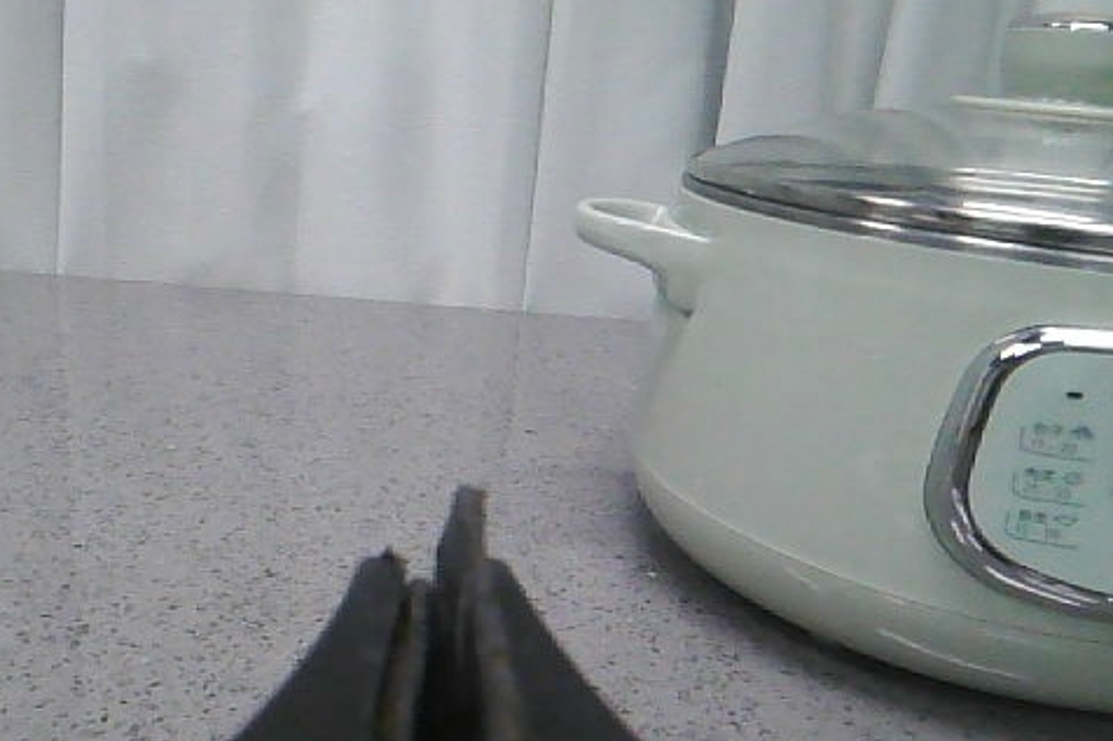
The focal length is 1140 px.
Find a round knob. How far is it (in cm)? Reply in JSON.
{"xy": [1076, 57], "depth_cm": 36.0}
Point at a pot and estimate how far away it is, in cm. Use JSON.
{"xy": [915, 431], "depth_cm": 30.6}
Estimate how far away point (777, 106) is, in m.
0.746
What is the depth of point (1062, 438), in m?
0.285
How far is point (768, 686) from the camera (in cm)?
33.2
